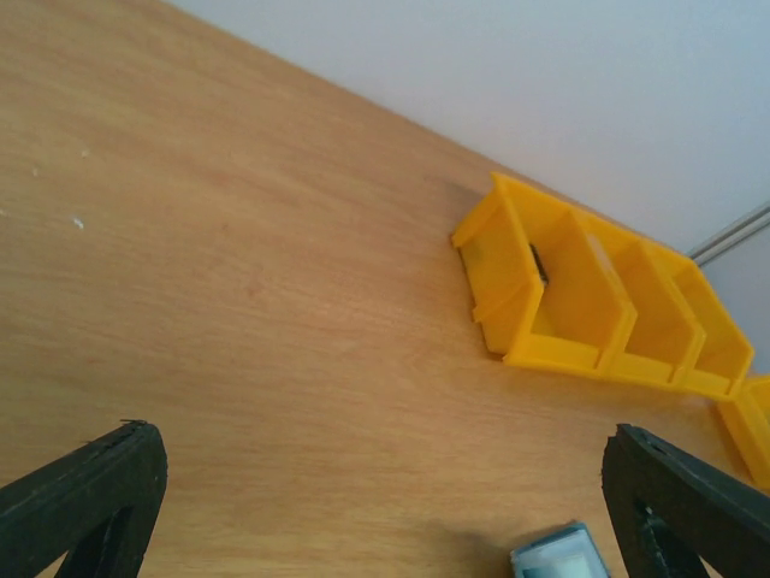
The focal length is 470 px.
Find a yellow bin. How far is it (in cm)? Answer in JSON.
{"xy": [560, 316], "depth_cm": 47.1}
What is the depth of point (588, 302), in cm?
44.7
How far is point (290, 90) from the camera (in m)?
0.49
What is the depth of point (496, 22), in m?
0.52
